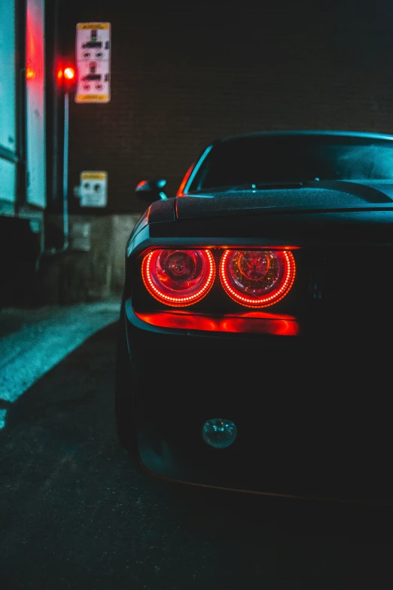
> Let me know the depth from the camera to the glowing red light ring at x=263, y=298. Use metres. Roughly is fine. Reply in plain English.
The camera is 1.7 m from the glowing red light ring at x=263, y=298.
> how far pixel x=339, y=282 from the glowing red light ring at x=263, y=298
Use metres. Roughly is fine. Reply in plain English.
Roughly 0.2 m.
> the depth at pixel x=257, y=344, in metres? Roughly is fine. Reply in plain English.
I'd estimate 1.6 m.
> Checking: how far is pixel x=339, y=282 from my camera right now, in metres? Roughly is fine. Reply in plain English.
Maybe 1.7 m.
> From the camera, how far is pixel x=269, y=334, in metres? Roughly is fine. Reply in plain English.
Somewhere near 1.7 m.
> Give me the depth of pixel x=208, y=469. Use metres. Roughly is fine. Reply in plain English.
I'd estimate 1.8 m.
